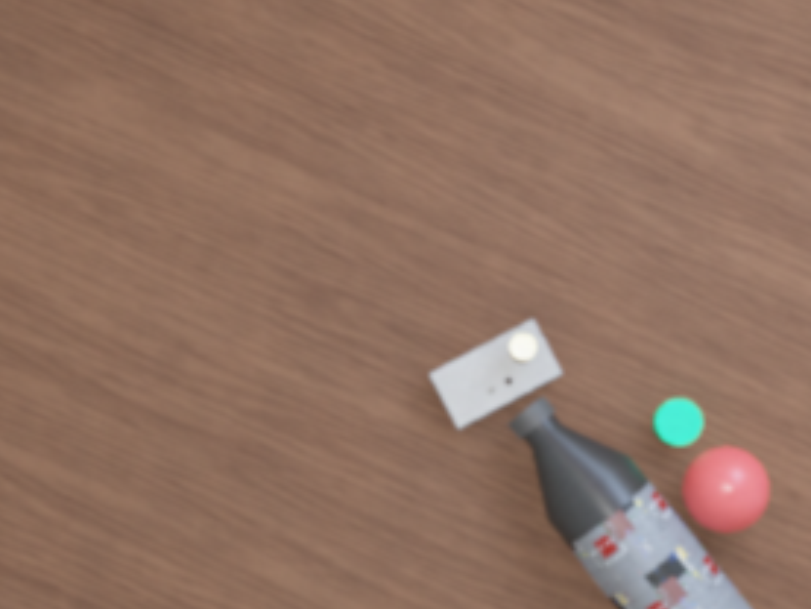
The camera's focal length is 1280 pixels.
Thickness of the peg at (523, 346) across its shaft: 1.6 centimeters
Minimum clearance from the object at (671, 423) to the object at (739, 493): 1.1 centimeters
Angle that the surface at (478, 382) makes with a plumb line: 88°
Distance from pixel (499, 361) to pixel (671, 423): 12.3 centimeters
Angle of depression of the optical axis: 81°
